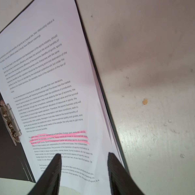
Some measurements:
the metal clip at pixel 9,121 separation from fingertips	23.1 centimetres
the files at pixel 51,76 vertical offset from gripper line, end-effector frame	3.4 centimetres up
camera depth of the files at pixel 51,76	18.0 centimetres
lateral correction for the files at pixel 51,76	5.2 centimetres to the left
